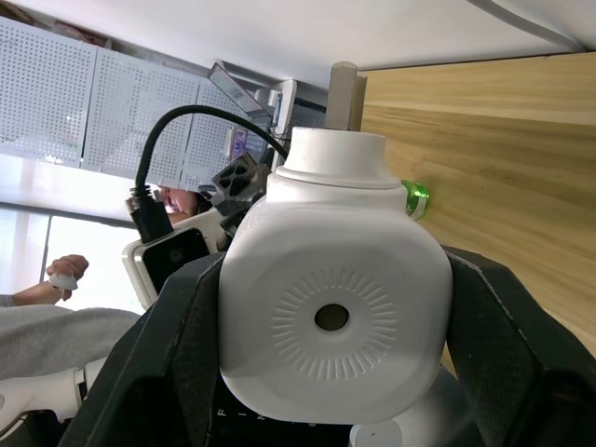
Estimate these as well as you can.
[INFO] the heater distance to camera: 88mm
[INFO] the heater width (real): 54mm
